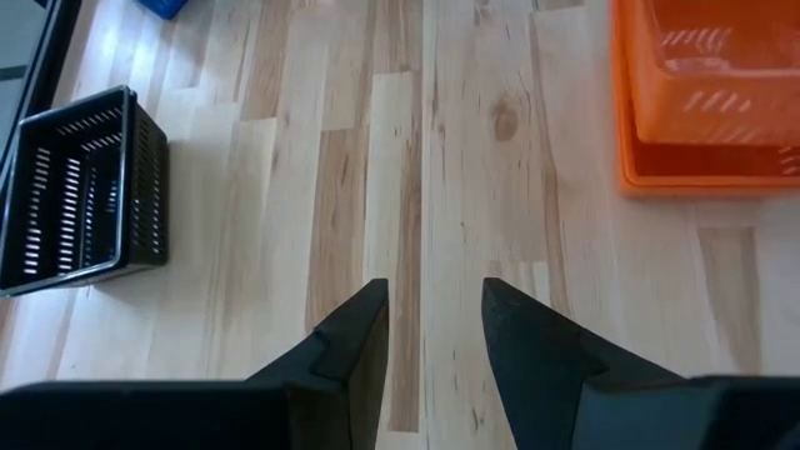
If a crop mistakenly cut the black basket seen at <84, 224> out of the photo, which half was kept, right or left?
right
If you swept your gaze across the photo from one side edge to the other, which edge, left or right, should you start from to reach the black basket seen at <84, 224> as late as possible?
right
Would the NumPy slice img[:, :img.shape[1] // 2] include the part of the orange basket seen at <713, 48>?
no
